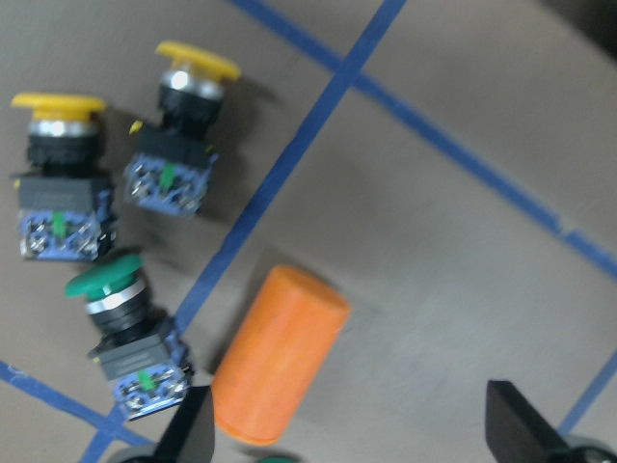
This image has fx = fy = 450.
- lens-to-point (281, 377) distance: 21.6 centimetres
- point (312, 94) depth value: 24.0 centimetres
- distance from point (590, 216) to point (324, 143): 16.5 centimetres
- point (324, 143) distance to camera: 24.5 centimetres
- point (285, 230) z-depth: 25.1 centimetres
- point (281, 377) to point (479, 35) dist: 20.8 centimetres
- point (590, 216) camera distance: 26.5 centimetres
